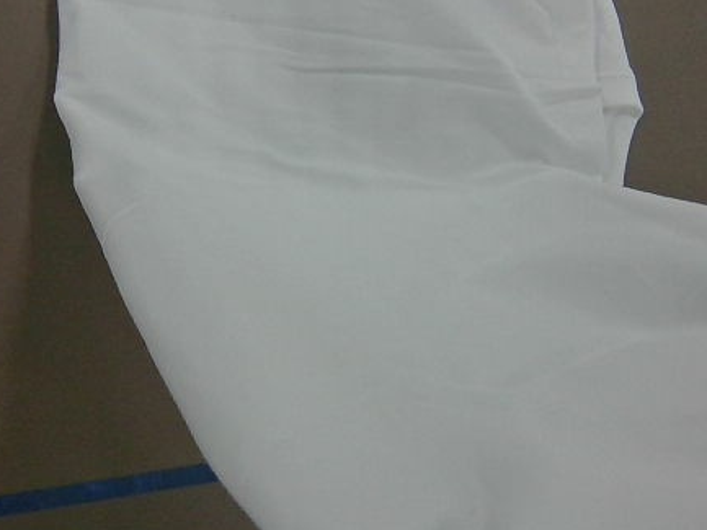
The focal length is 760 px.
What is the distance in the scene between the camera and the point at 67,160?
375 mm

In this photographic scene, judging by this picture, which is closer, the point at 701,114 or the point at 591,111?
the point at 591,111

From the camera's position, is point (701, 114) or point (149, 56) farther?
point (701, 114)

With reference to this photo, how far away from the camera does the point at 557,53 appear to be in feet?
1.531

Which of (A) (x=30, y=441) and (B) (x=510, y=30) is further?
(B) (x=510, y=30)

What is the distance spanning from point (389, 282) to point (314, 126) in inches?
3.71

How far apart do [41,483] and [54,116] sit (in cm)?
18.1

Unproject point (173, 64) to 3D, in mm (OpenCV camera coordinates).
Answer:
(-94, -105, 388)

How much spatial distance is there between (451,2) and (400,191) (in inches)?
4.68

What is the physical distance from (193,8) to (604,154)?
263 millimetres

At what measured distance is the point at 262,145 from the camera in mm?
399

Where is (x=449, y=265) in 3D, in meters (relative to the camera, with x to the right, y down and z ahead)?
(0.052, 0.000, 0.412)

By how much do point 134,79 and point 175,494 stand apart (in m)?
0.214

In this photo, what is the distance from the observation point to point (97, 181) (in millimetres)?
373

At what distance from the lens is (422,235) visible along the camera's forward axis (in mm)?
416

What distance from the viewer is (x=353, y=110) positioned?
41.8 cm

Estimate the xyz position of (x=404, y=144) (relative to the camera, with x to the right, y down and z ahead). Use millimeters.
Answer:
(29, -68, 428)

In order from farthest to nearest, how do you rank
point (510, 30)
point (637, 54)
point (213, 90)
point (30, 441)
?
1. point (637, 54)
2. point (510, 30)
3. point (213, 90)
4. point (30, 441)

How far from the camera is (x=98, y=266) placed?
14.93 inches

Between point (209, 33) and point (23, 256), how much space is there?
0.491ft

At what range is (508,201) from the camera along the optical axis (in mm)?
440

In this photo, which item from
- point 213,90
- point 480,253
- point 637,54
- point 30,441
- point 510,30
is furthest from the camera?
point 637,54

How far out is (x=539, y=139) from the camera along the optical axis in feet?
1.496
